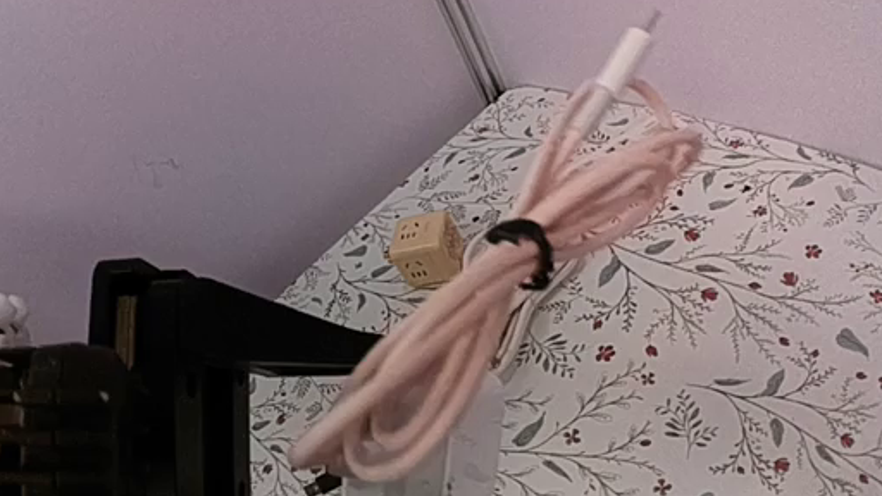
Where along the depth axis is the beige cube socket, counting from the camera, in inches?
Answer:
22.3 inches.
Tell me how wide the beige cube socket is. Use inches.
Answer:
3.0 inches.
